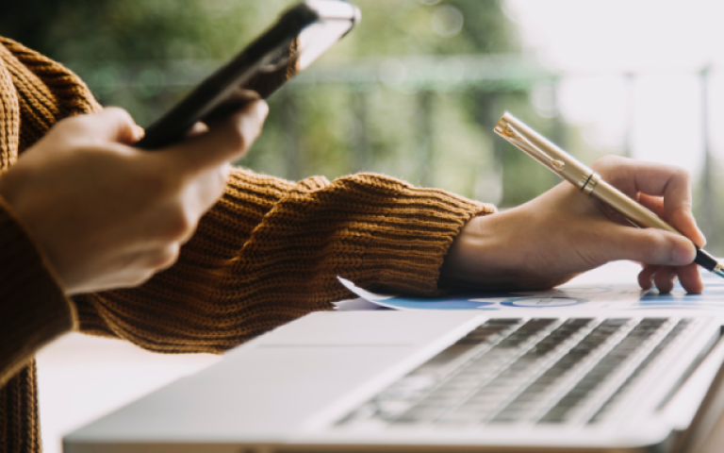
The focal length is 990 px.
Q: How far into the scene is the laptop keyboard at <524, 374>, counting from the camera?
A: The camera is 48.4 cm from the laptop keyboard at <524, 374>.
